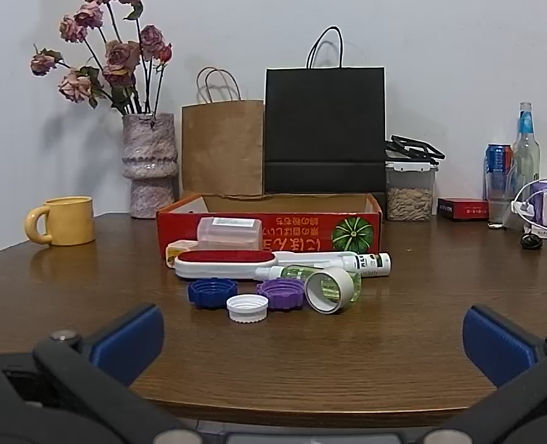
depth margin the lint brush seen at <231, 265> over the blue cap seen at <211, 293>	8.7 cm.
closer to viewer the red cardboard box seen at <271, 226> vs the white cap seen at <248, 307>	The white cap.
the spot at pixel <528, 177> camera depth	92.1 cm.
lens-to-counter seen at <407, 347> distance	37.5 cm.
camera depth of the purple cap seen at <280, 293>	47.1 cm.
